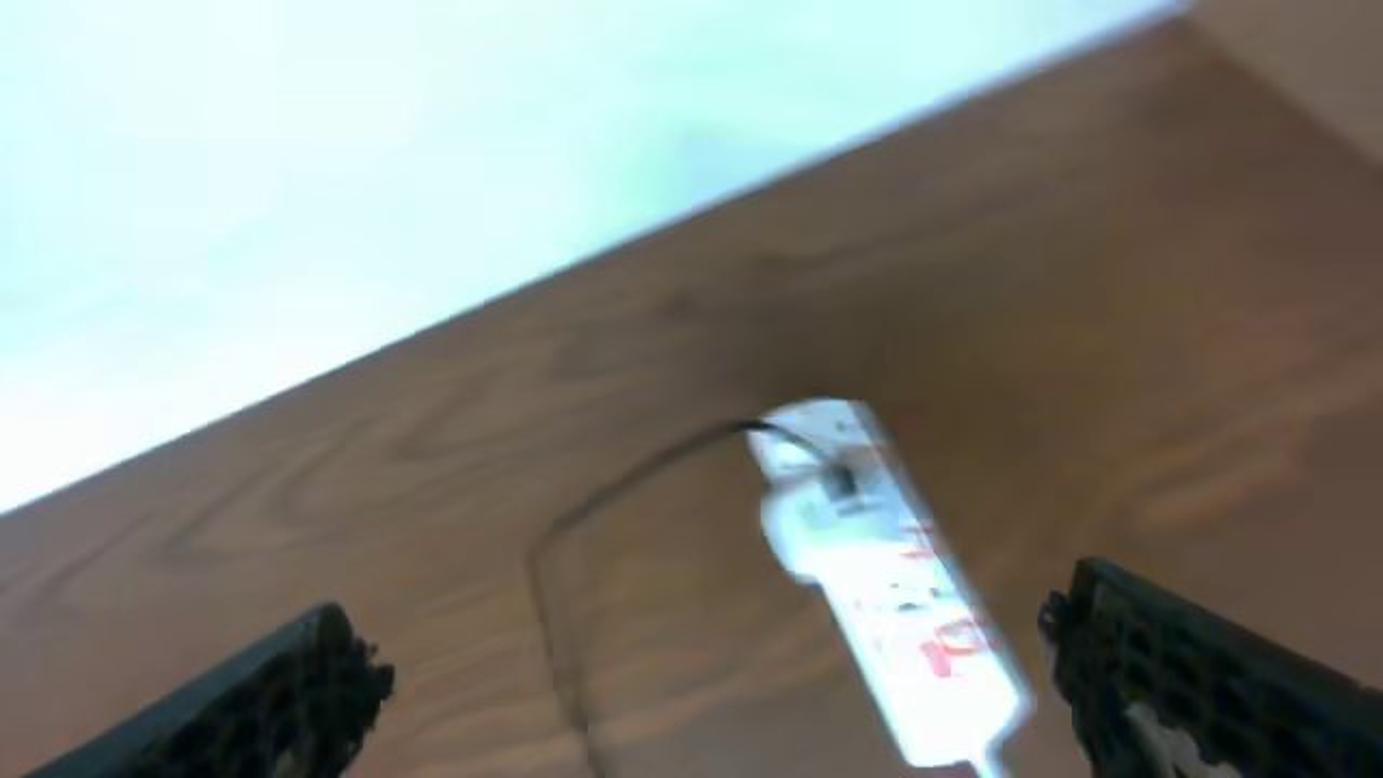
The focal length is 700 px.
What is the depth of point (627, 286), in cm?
54.3
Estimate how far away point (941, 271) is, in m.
0.487
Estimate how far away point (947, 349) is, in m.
0.462
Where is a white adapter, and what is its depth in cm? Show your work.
Location: (856, 543)
Opposite edges: (839, 621), (948, 555)
Apparent span = sqrt((948 - 839)**2 + (621 - 555)**2) = 127 px
Real span ~ 7.3 cm
Distance = focal length * real span / apparent span = 700 * 7.3 / 127 = 40.2 cm
